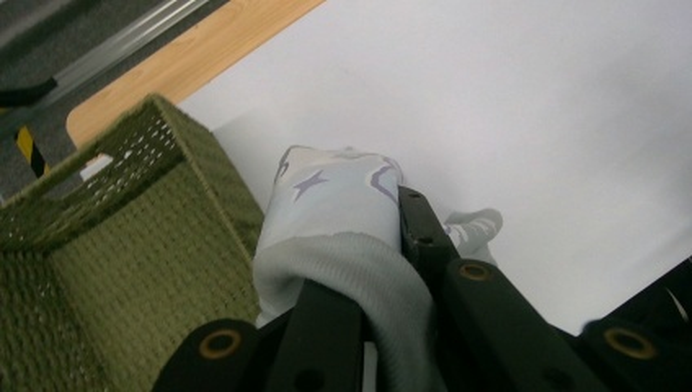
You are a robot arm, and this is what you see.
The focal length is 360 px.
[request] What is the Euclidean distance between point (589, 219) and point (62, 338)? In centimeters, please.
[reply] roughly 60.0 cm
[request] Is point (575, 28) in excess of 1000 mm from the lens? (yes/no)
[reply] no
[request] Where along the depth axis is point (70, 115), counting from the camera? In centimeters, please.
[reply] roughly 48.6 cm
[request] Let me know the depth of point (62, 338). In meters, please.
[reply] roughly 0.385 m
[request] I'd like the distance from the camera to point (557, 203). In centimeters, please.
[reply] roughly 40.2 cm
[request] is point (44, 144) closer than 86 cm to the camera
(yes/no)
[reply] no
